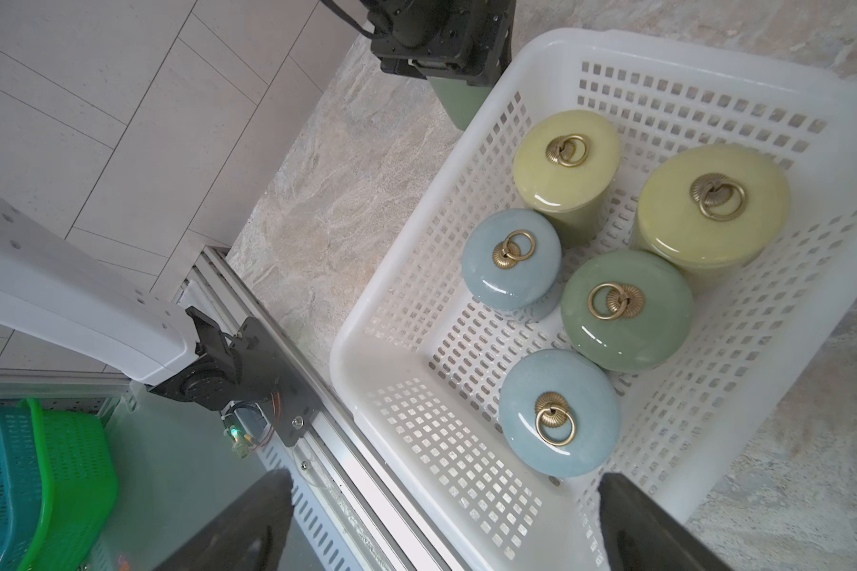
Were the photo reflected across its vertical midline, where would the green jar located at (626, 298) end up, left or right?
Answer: left
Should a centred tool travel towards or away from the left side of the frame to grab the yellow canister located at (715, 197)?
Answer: away from
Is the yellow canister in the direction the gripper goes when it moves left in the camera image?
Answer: no
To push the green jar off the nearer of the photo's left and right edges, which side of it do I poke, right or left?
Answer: left
